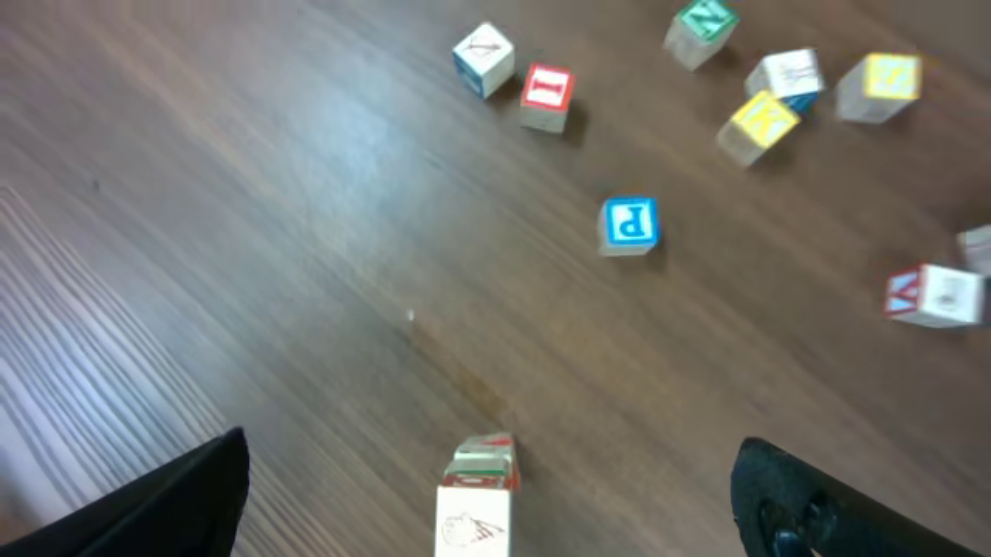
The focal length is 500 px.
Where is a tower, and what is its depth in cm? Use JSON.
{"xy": [482, 498], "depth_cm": 20.3}
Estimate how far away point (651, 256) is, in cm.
33.5
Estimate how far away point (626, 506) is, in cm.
30.9
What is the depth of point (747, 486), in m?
0.090
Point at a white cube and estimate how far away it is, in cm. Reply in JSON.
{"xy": [483, 58], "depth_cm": 33.6}
